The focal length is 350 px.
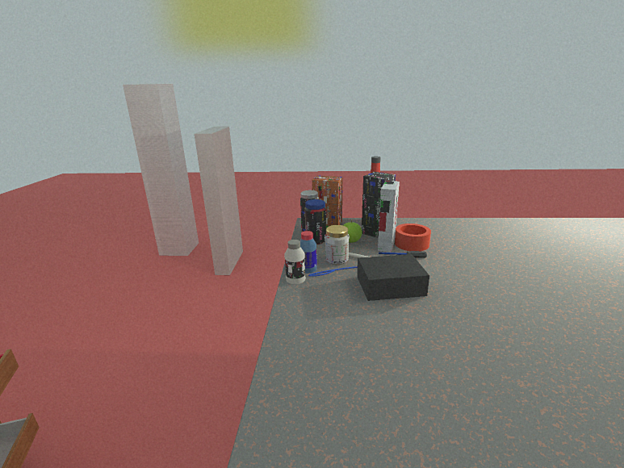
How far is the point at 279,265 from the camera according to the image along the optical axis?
8.688 ft

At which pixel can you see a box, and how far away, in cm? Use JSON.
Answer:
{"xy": [331, 197], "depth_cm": 116.9}

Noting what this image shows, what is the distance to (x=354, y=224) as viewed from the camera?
106.3 centimetres

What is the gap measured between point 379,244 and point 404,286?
0.808 ft

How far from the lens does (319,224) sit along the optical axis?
104.8cm

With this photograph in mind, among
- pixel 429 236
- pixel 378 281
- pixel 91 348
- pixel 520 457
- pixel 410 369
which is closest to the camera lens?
pixel 520 457

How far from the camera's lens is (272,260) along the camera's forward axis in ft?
8.98

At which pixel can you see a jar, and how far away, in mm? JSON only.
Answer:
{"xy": [337, 244], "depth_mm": 925}

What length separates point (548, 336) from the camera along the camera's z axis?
670mm

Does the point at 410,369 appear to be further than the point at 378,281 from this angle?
No

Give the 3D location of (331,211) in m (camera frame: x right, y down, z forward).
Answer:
(0.066, -0.075, 1.189)

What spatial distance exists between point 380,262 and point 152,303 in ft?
6.05

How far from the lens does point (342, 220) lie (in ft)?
4.14

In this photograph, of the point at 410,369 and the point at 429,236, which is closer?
the point at 410,369

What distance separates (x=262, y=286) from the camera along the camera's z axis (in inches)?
93.61

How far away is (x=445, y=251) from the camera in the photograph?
1.02 meters

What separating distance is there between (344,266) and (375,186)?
0.913ft

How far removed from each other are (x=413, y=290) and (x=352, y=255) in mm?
238

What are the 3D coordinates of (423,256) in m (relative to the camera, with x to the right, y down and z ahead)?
(0.310, 0.062, 0.972)
